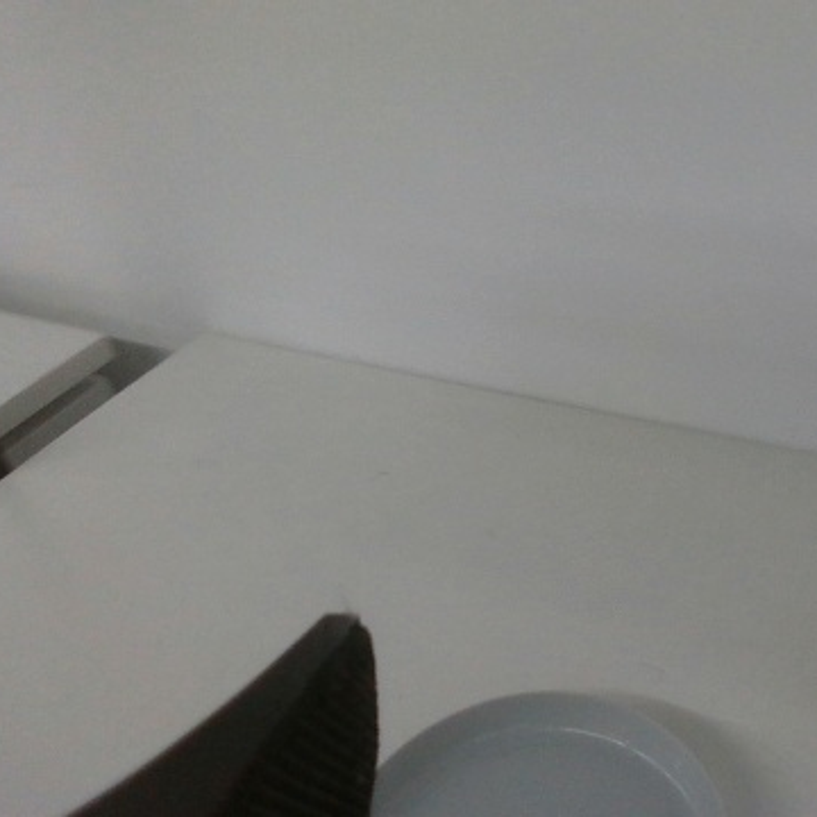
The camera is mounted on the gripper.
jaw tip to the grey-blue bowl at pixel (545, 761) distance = 43 centimeters
